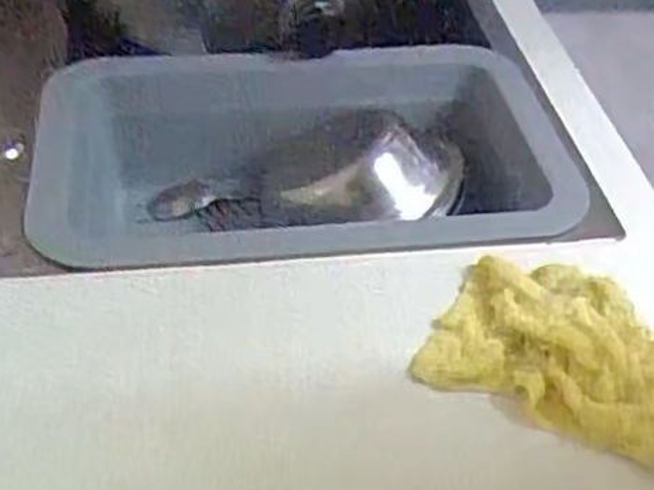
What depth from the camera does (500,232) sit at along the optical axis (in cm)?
57.8

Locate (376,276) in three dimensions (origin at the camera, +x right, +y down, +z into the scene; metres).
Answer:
(0.031, 0.019, 0.550)

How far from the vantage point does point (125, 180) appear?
730 millimetres

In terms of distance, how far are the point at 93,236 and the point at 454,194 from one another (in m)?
0.27

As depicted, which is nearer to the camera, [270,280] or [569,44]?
[270,280]

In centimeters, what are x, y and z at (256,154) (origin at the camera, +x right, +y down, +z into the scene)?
(-5.8, -7.4, 74.0)

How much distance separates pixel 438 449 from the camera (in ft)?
1.49

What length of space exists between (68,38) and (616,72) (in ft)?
2.08

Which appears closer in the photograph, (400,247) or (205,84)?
(400,247)

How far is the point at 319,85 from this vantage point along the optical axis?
733 mm

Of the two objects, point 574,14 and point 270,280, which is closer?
point 270,280

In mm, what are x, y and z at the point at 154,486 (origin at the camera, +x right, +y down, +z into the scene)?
(-84, 118, 436)

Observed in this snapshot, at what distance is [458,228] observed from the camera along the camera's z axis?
1.875 ft

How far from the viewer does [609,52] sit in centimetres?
100.4

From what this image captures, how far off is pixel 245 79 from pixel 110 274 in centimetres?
25.0

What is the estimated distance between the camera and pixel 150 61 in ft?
2.37

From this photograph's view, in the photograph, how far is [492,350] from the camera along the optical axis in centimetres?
49.5

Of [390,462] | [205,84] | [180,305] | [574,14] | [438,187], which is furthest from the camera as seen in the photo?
[574,14]

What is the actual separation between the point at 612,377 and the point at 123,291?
279 millimetres

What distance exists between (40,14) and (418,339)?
15.32 inches

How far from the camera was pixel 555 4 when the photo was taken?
937 mm

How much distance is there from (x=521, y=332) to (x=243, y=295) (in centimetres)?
16.4

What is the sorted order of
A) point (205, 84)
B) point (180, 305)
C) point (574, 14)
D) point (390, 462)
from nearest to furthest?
1. point (390, 462)
2. point (180, 305)
3. point (205, 84)
4. point (574, 14)
